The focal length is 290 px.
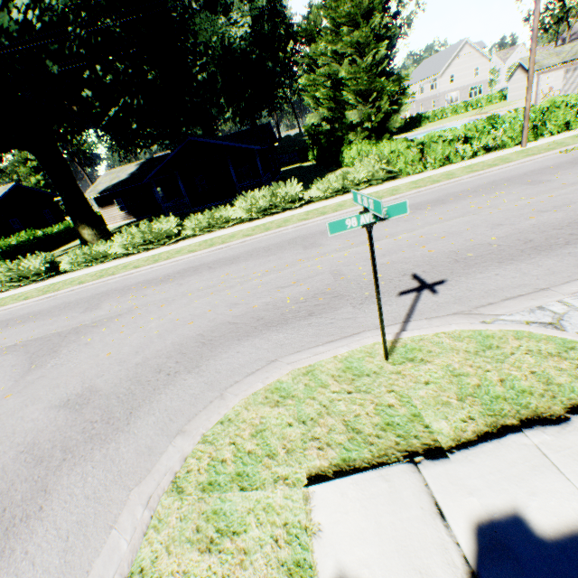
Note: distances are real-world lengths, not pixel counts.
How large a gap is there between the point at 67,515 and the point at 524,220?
10.7m

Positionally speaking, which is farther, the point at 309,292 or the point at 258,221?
the point at 258,221

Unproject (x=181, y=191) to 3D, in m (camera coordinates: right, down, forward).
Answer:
(-11.79, -10.61, 31.58)

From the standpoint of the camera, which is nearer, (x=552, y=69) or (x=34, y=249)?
(x=34, y=249)

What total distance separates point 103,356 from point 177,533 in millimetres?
5146

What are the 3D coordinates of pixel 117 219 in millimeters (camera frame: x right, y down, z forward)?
(-19801, -8098, 33438)

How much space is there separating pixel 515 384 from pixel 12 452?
24.9 feet

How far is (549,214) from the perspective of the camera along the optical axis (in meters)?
7.50

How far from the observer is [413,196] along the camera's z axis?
12.4m

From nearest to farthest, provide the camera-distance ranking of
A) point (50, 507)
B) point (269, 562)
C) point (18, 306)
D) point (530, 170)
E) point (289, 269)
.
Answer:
point (269, 562)
point (50, 507)
point (289, 269)
point (530, 170)
point (18, 306)

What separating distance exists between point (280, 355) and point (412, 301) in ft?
9.13

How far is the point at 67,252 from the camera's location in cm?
2422

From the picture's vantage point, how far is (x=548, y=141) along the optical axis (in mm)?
14672

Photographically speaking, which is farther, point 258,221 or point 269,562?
point 258,221

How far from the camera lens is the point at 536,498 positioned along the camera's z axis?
8.22 ft

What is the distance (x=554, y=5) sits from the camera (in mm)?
51500

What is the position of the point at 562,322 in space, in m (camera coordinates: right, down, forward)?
(3.99, 0.49, 4.22)

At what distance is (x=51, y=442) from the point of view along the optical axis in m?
4.76

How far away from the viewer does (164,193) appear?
31.8 meters

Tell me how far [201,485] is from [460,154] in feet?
60.1

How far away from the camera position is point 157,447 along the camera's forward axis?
4.11 meters

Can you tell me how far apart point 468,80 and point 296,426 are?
262ft

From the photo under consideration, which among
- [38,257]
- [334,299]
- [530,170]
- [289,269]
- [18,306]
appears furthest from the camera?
[38,257]
